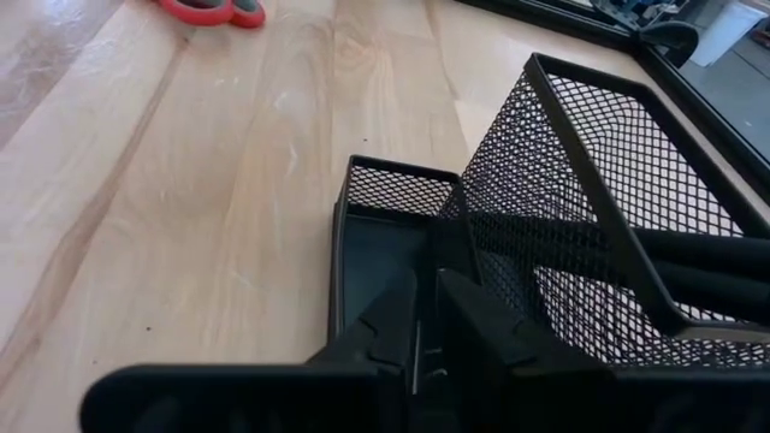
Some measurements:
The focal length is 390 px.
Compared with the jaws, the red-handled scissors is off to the left.
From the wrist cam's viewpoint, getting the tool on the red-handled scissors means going up.
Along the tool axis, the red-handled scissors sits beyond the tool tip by 0.21 m.
